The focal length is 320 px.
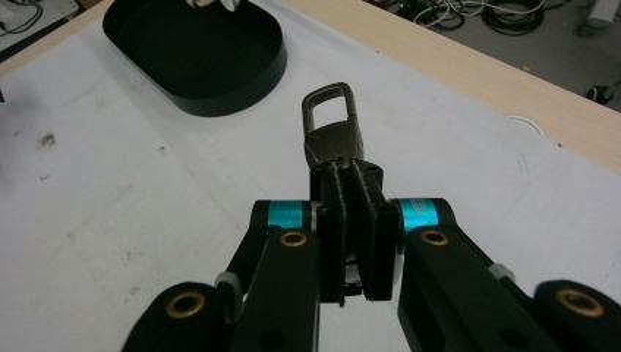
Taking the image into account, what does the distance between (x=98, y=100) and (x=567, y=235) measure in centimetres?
50.3

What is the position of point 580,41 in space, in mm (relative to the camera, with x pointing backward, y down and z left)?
(-1109, -473, -953)

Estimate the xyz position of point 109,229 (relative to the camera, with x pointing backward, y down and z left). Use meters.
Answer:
(-0.301, 0.050, 0.191)

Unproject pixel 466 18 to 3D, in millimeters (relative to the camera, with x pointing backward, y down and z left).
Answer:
(-1248, -626, -622)

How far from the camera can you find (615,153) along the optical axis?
0.895ft

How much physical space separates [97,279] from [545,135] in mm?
425

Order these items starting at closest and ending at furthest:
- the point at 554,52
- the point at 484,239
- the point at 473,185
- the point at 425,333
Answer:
1. the point at 425,333
2. the point at 484,239
3. the point at 473,185
4. the point at 554,52

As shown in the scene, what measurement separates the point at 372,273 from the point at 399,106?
264 millimetres

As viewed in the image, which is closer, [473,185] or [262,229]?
[262,229]

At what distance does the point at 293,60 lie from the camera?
1.226ft

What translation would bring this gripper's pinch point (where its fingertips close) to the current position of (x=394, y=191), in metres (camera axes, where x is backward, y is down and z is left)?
(-0.162, 0.004, -0.065)

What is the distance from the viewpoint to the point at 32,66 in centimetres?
45.1

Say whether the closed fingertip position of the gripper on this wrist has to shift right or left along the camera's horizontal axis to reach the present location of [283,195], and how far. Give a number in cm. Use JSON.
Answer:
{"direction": "left", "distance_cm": 3.3}

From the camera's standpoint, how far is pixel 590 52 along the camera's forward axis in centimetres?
108.2

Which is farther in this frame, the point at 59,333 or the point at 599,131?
the point at 599,131

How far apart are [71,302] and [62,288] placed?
19 mm

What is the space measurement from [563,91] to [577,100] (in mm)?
16

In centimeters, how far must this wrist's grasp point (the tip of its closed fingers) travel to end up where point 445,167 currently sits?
19.9

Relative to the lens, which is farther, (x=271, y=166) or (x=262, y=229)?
(x=271, y=166)

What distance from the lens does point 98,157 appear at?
348 mm

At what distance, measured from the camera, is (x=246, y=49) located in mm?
394

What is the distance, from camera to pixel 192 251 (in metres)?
0.277

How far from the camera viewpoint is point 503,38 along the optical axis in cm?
117.2

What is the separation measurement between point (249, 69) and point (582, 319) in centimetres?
37.4

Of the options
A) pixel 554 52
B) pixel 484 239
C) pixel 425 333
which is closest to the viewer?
pixel 425 333

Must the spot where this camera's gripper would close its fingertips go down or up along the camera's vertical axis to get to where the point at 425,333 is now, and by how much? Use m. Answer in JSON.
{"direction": "down", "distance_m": 0.025}

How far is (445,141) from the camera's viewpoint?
29.0 cm
